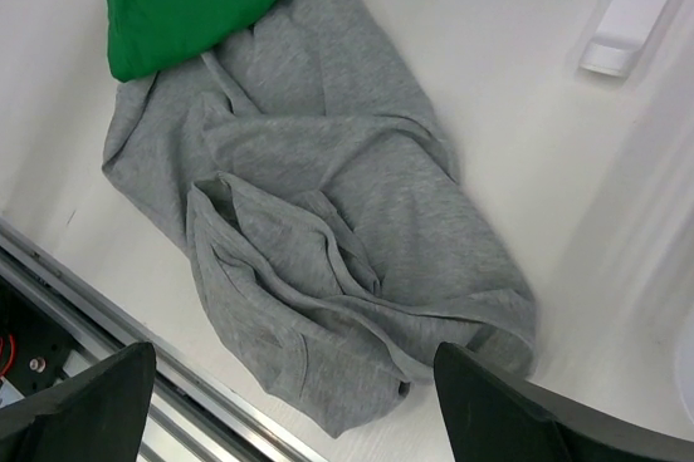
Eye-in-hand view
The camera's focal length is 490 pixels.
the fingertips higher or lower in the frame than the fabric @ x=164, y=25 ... lower
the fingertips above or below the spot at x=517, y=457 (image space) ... above
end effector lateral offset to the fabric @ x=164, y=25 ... 107 mm left
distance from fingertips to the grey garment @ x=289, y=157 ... 251 mm
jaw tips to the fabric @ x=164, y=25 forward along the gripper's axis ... 343 mm
